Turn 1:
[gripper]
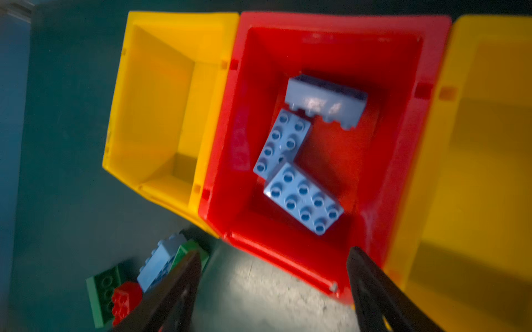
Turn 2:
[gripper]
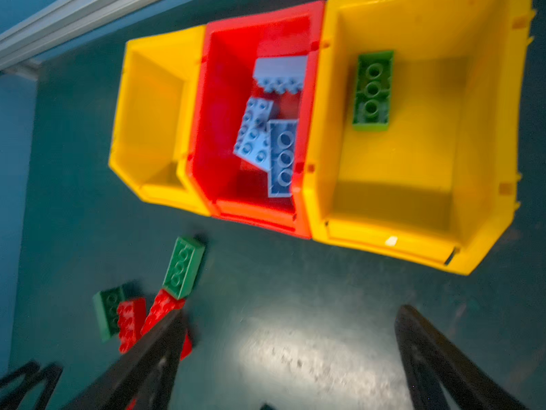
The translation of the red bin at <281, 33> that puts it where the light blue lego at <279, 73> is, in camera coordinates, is 0.2 cm left, 1.7 cm down and 3.3 cm forward.
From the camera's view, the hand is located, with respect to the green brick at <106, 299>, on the right.
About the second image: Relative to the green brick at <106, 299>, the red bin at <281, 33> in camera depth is closer.
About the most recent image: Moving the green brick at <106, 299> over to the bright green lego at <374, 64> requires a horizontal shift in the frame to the right.
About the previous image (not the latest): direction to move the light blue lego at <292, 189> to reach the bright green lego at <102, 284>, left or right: left
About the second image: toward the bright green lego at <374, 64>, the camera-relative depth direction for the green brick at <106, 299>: closer
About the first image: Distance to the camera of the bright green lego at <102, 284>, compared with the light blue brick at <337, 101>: farther.
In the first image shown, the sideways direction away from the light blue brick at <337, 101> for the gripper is left.
